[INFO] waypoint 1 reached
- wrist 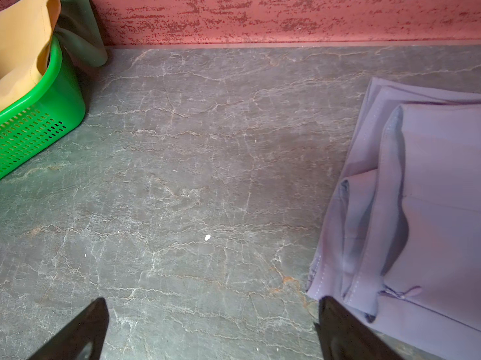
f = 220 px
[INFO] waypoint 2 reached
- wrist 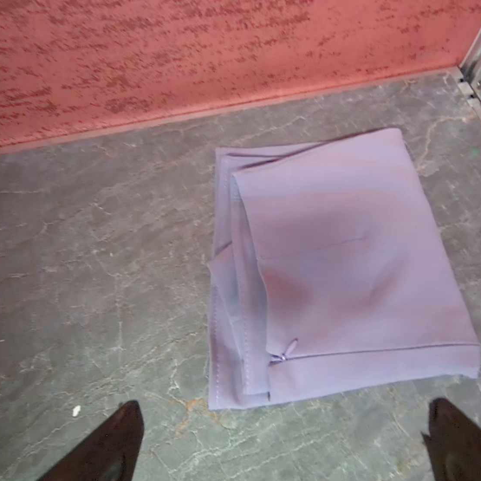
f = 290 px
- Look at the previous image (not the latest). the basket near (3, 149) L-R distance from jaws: Left 32.5 centimetres.
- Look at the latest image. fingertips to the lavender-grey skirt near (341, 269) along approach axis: 15.1 centimetres.
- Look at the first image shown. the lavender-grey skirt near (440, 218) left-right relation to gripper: Right.
